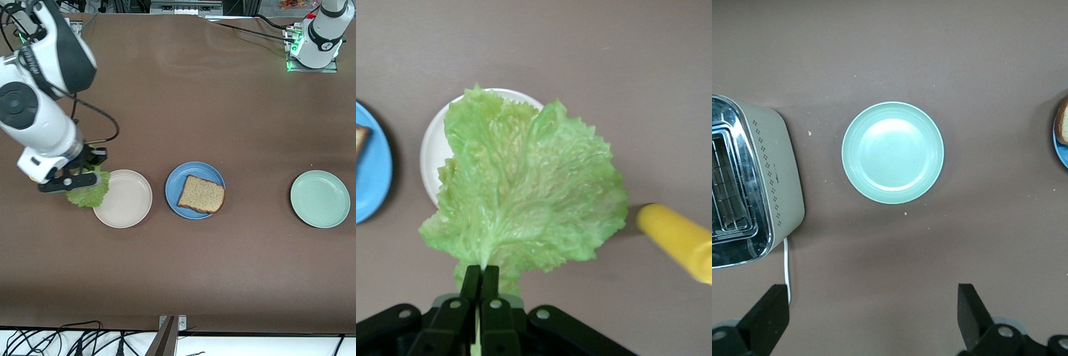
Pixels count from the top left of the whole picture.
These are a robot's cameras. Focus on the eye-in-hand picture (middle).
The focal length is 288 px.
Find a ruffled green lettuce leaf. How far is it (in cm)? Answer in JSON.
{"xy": [524, 185], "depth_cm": 14.2}
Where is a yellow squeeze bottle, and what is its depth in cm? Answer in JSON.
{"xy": [686, 247], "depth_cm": 29.6}
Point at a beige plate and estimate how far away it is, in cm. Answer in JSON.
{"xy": [432, 152], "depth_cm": 39.6}
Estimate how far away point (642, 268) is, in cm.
43.8
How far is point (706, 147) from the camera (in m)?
0.394
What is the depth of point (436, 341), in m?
0.090
